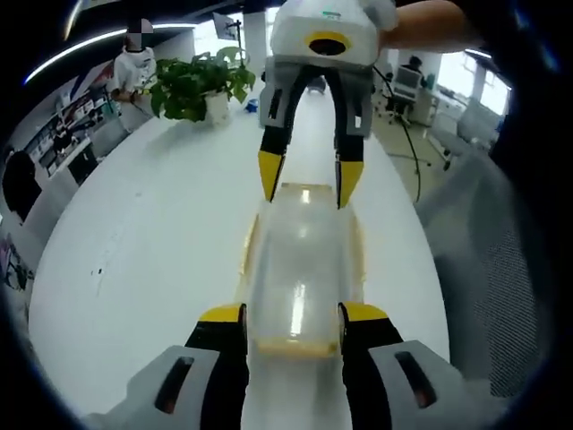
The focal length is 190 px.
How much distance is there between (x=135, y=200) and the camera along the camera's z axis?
333mm

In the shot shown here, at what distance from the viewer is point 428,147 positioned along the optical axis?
82.99 inches

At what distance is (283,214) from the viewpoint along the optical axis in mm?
298

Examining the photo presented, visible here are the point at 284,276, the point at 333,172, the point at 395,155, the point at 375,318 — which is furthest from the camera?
the point at 395,155

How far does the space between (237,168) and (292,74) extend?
281 mm

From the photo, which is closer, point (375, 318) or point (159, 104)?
point (375, 318)

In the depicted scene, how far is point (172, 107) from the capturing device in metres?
0.470

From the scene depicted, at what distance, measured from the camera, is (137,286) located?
20.5 centimetres

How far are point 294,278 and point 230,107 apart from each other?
0.773m

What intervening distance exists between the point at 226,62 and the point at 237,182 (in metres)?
0.454

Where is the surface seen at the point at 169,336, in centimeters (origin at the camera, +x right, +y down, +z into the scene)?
(-15.6, 15.5, 16.6)

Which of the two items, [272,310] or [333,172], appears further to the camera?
[333,172]

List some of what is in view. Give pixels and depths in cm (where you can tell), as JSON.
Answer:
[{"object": "clear food container", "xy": [300, 269]}, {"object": "white table", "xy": [152, 260], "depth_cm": 23.7}]

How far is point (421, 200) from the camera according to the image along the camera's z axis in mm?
312

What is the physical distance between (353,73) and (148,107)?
1.391m

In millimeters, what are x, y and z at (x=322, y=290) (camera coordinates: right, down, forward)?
(37, 92, 216)

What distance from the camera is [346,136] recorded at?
14.7 centimetres

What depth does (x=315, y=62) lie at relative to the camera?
11.1 centimetres
